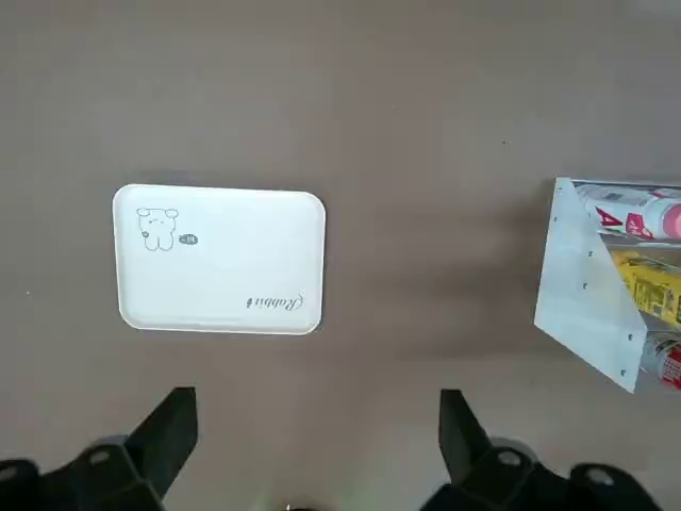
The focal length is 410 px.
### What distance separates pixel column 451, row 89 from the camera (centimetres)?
Around 58.8 cm.

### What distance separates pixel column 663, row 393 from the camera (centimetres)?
Around 70.8 cm.

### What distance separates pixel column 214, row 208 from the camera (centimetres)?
Around 60.7 cm.

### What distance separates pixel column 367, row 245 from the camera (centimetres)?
Around 63.0 cm.

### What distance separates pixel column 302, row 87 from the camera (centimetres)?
Around 57.9 cm.

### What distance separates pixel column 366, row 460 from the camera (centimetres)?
Around 70.9 cm.

